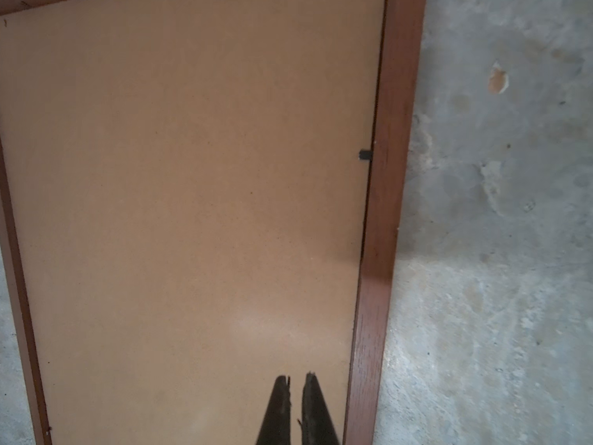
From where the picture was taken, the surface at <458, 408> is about 13.7 centimetres away.
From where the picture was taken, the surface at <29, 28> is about 20.6 centimetres away.
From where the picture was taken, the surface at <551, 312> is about 11.9 centimetres away.
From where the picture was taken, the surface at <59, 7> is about 19.3 centimetres away.
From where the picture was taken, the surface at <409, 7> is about 11.8 centimetres away.
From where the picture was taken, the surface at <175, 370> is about 20.6 centimetres away.
